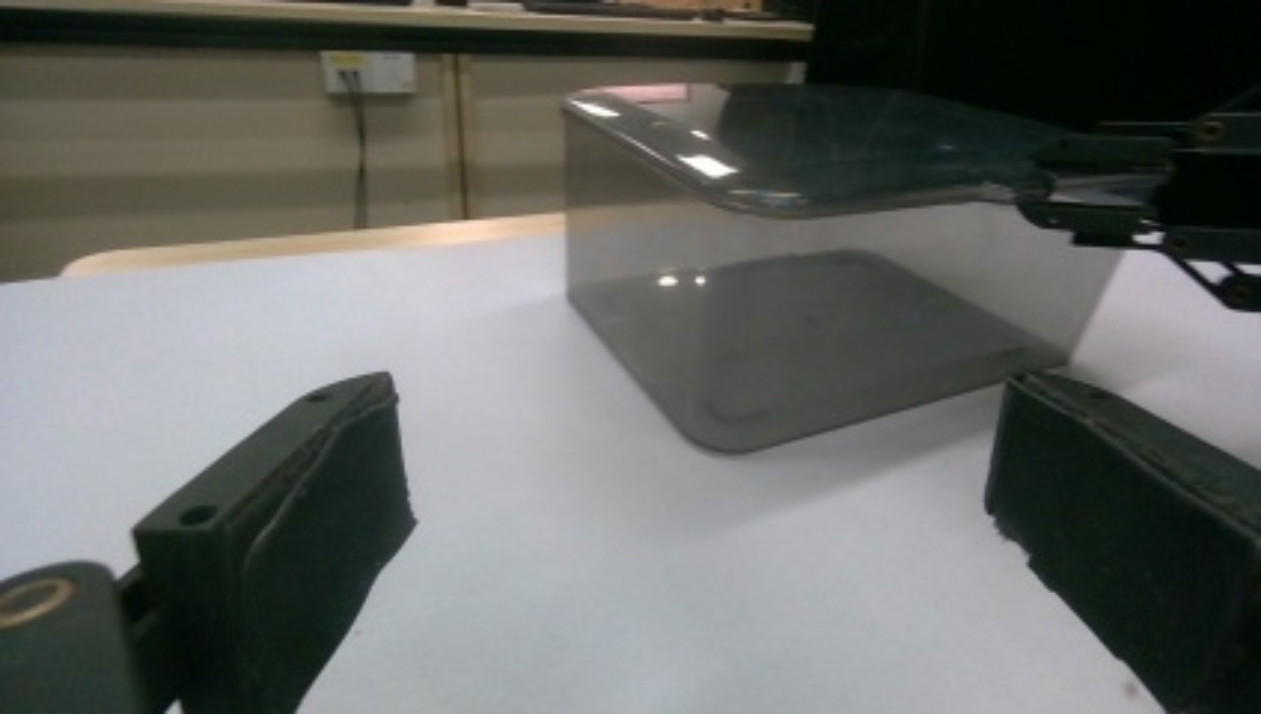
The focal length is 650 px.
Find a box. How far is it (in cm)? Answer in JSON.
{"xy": [816, 278], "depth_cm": 21.5}
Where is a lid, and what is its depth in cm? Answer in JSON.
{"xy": [786, 150], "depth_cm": 22.8}
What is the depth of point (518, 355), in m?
0.30
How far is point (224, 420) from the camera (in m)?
0.24
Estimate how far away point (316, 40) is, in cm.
93.1
